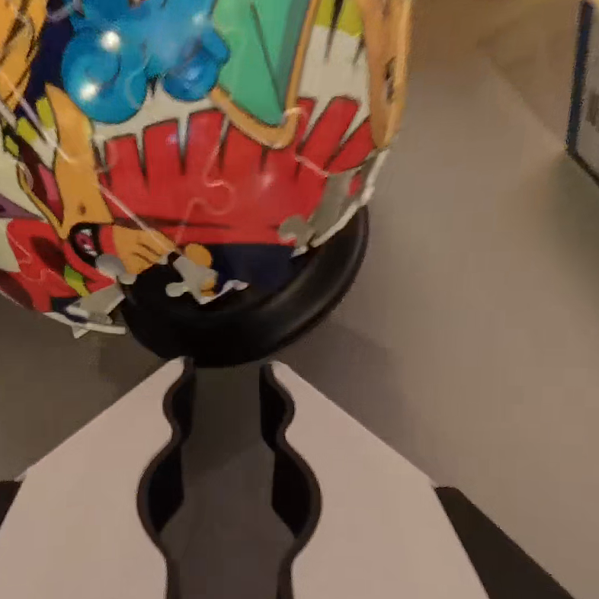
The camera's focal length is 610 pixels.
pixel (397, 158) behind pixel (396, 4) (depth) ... 3.7 in
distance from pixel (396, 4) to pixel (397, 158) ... 3.8 in
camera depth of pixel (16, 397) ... 8.4 in
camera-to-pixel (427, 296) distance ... 7.6 in
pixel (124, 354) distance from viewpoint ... 8.3 in
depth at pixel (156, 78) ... 4.1 in
